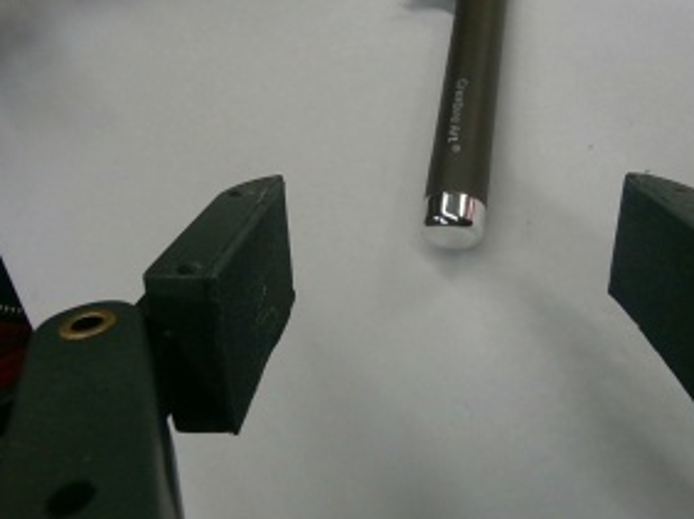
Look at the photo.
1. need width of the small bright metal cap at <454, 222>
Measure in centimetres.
1.7 cm.
